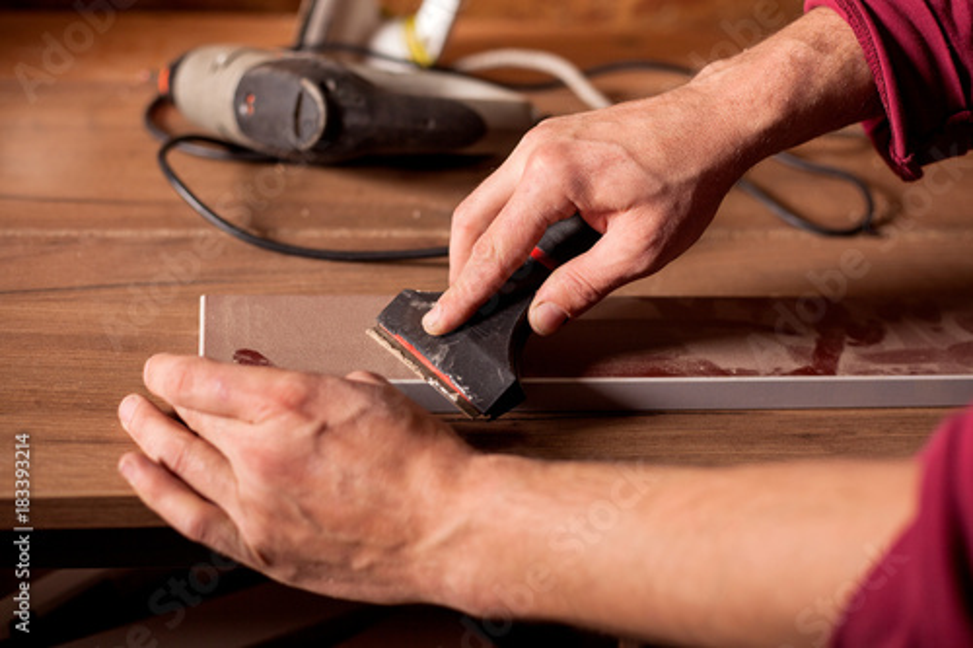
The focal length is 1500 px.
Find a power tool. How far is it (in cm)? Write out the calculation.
Position in the image: (339, 108)
Endpoints: (160, 84), (534, 123)
Apparent size = √((534 − 160)² + (123 − 84)²) = 376 px
Actual size ≈ 27.0 cm
Distance from the camera = focal length × actual size ÷ apparent size = 1500 × 27.0 ÷ 376 = 107.7 cm
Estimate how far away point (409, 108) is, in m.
1.075
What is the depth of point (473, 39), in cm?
137.4
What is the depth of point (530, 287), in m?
0.894
